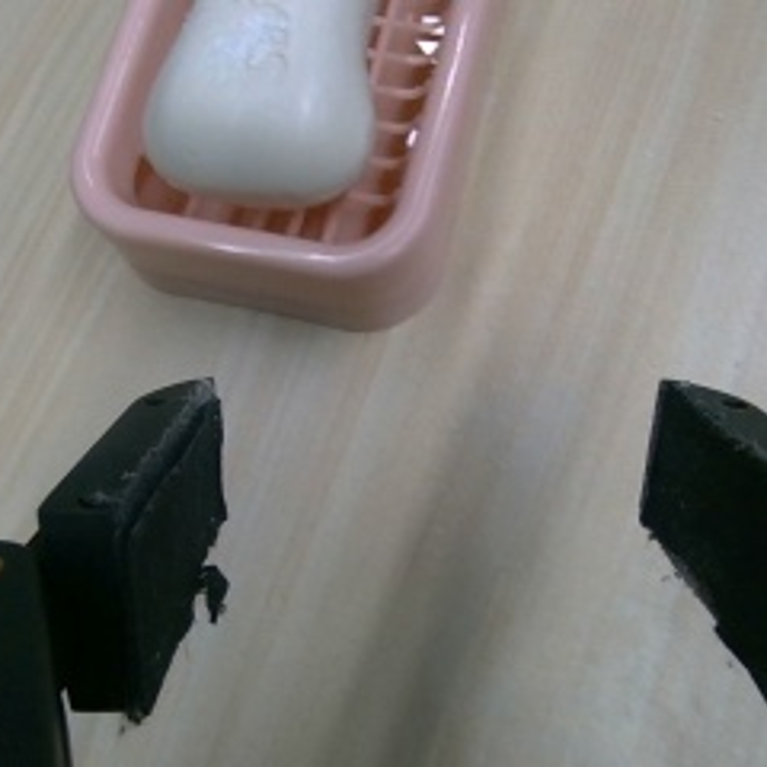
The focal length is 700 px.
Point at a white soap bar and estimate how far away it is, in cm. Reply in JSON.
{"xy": [257, 113], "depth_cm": 13.9}
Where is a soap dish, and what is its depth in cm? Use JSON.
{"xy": [337, 263], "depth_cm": 14.5}
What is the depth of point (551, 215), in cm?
17.7
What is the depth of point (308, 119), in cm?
13.9
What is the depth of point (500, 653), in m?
0.15
